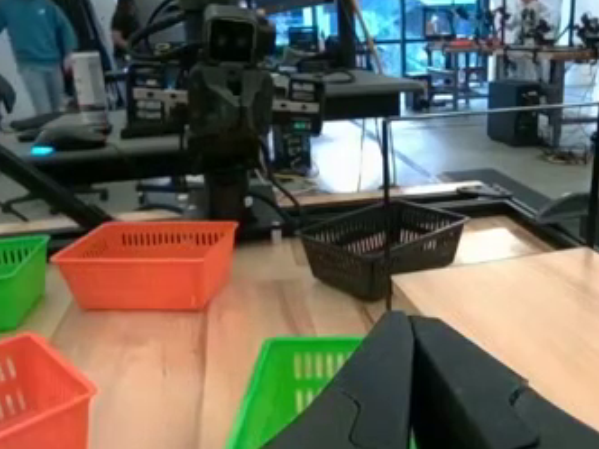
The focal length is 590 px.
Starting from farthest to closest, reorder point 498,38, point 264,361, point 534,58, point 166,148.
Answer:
point 498,38
point 534,58
point 166,148
point 264,361

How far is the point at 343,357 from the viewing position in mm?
381

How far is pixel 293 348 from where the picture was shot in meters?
0.386

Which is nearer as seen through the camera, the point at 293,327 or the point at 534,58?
the point at 293,327

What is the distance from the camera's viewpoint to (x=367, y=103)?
1161mm

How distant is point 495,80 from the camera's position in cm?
443.3

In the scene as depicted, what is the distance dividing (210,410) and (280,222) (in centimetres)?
35.8

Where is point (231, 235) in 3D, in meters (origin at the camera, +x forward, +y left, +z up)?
(0.621, 0.068, -0.011)

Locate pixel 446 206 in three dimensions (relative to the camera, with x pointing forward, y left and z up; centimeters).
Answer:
(78.7, -20.1, 2.4)

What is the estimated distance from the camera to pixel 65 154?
1.015m

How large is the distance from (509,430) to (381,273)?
495 mm

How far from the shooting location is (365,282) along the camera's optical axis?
555 mm

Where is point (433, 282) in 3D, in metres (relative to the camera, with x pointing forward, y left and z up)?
(0.484, -0.113, -0.048)

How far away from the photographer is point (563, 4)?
4.425m

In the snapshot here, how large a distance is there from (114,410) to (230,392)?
0.267 feet

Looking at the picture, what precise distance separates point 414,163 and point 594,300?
3816 millimetres

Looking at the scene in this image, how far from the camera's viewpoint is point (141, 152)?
3.400ft

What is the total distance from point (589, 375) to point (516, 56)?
4.250 meters

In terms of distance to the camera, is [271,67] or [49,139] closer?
[271,67]

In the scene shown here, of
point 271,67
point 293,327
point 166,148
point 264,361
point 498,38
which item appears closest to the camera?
point 264,361

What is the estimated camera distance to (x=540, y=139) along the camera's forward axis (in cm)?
446.0

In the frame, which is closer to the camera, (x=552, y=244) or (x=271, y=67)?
(x=271, y=67)

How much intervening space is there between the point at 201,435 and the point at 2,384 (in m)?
0.146
